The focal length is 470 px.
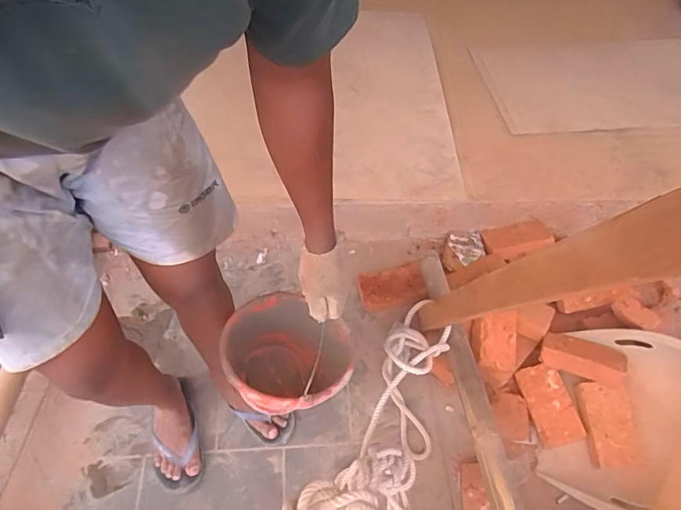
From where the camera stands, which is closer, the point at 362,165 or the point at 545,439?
the point at 545,439

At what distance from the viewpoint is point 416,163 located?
158.2 cm

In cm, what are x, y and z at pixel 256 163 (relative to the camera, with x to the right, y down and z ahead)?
(-26.3, -28.8, 148.0)

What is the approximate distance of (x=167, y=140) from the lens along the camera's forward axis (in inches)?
23.90

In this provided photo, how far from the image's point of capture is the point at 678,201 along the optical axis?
0.334 metres

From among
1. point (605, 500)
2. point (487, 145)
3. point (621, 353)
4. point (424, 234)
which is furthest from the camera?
point (487, 145)

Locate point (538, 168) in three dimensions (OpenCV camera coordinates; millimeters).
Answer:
(676, -296, 1618)

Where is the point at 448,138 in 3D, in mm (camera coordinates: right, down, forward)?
(372, -399, 1622)

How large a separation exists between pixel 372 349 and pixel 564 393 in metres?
0.490

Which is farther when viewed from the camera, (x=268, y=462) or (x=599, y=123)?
(x=599, y=123)

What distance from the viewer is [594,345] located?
46.45 inches

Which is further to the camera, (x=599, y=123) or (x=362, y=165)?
(x=599, y=123)

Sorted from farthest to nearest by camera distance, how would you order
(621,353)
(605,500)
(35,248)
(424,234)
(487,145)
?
(487,145) → (424,234) → (621,353) → (605,500) → (35,248)

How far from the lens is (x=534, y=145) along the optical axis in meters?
1.671

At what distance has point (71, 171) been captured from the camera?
0.559 m

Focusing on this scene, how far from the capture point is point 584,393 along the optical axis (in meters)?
1.143

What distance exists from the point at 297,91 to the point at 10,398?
41.23 inches

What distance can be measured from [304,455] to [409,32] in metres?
1.659

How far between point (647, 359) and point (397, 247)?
0.721 m

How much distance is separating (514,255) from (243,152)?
0.887 metres

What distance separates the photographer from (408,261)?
147.6 cm

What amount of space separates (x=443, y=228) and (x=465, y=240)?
0.078m

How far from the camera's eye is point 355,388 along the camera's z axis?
124.4 cm
